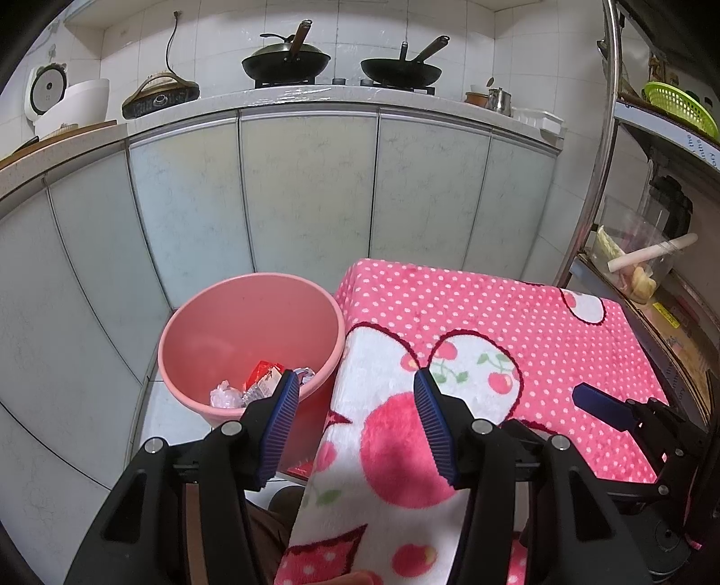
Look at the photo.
Operator: How much distance separates the camera from point x=477, y=319 (millimeters)? Roughly is fine.
Robot: 336
Operator: How much distance separates the camera from the pink bin at pixel x=216, y=315 (millimeters)? Roughly is fine.
Robot: 364
Operator: How much distance separates the camera from point x=499, y=282 (millimeters)? Roughly is fine.
Robot: 387
Operator: How much distance separates the camera from point x=435, y=243 (millimeters)? Roughly is fine.
Robot: 969
Operator: How much distance separates the camera from point x=431, y=222 (millimeters)? Roughly is fine.
Robot: 909
